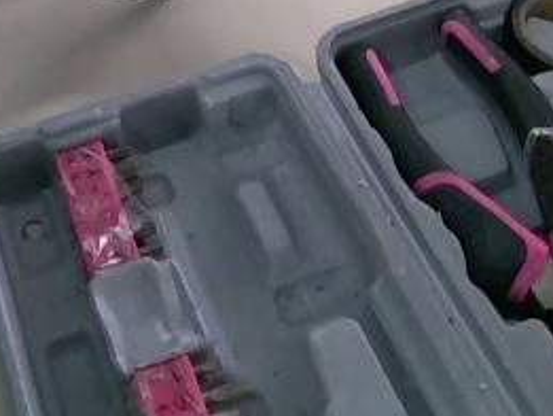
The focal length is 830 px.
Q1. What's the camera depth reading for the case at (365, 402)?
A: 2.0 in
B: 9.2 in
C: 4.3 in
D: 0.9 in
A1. B: 9.2 in

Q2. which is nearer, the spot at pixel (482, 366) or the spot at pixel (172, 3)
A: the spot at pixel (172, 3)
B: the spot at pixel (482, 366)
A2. B: the spot at pixel (482, 366)

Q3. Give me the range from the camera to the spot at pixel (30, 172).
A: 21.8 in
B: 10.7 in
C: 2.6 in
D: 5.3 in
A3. B: 10.7 in

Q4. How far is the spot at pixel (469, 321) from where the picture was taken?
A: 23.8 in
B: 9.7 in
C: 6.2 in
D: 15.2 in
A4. B: 9.7 in

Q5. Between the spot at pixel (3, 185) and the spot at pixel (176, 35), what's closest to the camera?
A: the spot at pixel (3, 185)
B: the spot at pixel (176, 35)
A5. A: the spot at pixel (3, 185)

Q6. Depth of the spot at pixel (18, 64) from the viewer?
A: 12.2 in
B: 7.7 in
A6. A: 12.2 in

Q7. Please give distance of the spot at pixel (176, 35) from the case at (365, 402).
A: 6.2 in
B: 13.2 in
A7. A: 6.2 in

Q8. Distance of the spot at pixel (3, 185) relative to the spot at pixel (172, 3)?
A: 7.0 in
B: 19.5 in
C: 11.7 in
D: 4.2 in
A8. D: 4.2 in

